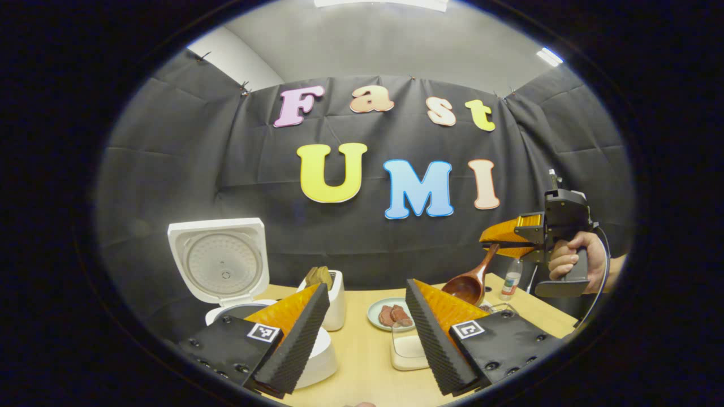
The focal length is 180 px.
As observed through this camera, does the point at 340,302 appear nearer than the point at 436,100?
Yes

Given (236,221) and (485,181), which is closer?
(236,221)

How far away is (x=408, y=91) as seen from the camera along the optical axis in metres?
0.865

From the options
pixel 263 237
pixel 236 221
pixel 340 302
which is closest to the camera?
pixel 236 221

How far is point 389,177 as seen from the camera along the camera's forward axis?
34.34 inches

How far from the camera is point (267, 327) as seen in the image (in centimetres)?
6.4

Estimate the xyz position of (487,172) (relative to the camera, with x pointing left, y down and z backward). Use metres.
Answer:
(-0.704, -0.213, -0.820)

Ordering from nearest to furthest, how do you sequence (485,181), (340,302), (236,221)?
(236,221)
(340,302)
(485,181)

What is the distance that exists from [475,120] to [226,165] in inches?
62.15

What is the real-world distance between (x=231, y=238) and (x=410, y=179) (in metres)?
0.795

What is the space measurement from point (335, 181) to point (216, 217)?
76.3 cm

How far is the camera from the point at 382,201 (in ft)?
2.868

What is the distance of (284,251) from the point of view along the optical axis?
86.8 cm

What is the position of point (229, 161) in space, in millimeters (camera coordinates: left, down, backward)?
(825, -310, -858)

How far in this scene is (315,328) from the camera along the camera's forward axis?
0.303 ft

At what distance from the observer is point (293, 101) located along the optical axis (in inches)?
34.86

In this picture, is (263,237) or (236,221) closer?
(236,221)

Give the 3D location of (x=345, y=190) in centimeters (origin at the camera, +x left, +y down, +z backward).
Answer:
(8.7, -8.8, -87.8)

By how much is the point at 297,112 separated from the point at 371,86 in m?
0.493

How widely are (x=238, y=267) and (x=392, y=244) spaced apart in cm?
69.4

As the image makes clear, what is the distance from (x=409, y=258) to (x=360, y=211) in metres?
0.372

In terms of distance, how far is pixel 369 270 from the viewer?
0.876 m

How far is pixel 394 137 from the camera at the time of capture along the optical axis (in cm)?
87.5
